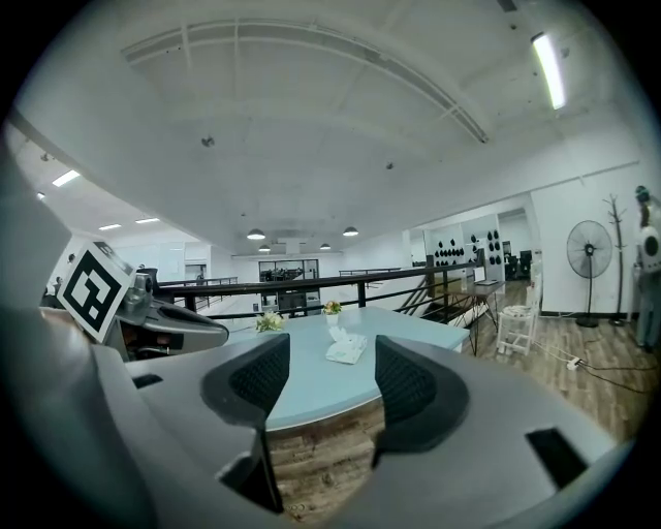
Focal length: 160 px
Could you figure out which of the point at (194,225) and the pack seen at (346,348) is farther away?
The point at (194,225) sits farther back.
Estimate the distance from the camera to the point at (350,231).
15.9 feet from the camera.
Between the point at (201,247) and the point at (293,177), what's closest to the camera?
Closer: the point at (293,177)
Of the point at (467,322) and the point at (269,181), which has the smaller depth?
The point at (467,322), by the look of it.
What's the depth to the point at (363,153)?
I'd estimate 9.3 feet.
How far is the pack seen at (346,348) away from the point at (363,153)?
Best guess: 11.5 feet.
how far apart the point at (269,181) and the point at (350,231)
Just about 9.1 feet.
